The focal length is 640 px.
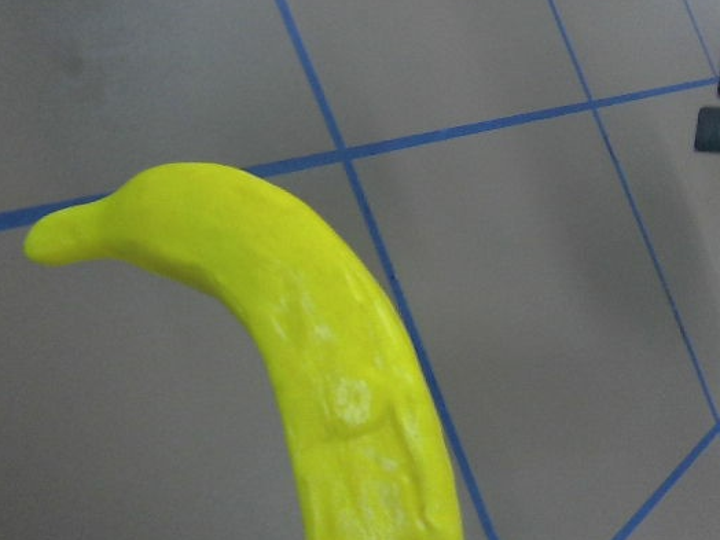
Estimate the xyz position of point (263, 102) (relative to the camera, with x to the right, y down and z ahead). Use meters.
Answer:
(-0.071, -0.122, 0.461)

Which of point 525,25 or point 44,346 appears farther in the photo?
point 525,25

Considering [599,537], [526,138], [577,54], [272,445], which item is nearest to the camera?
[272,445]

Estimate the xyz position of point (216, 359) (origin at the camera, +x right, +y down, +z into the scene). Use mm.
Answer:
(-89, 55, 395)

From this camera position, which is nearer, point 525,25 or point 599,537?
point 599,537

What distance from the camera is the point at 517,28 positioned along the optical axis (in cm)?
68.9

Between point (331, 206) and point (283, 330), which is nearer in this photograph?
point (283, 330)

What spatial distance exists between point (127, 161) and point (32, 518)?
0.674ft

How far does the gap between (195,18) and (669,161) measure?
0.648m

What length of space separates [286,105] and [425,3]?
218 millimetres

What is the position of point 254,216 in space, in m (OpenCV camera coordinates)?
(-0.024, -0.012, 0.147)

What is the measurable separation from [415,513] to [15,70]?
353 mm

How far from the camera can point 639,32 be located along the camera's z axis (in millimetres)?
870

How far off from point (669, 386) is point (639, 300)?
0.324ft

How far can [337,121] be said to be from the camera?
0.500 m

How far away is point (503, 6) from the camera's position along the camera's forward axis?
683 millimetres

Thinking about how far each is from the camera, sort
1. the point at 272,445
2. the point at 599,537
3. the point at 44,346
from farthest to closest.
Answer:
the point at 599,537, the point at 272,445, the point at 44,346

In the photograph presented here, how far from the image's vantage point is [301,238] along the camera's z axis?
0.144 m

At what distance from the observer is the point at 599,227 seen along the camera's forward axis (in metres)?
0.693

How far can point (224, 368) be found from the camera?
0.397m

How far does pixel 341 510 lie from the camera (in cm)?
12.7

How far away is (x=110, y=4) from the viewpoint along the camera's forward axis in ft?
1.331

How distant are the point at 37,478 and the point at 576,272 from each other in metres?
0.513
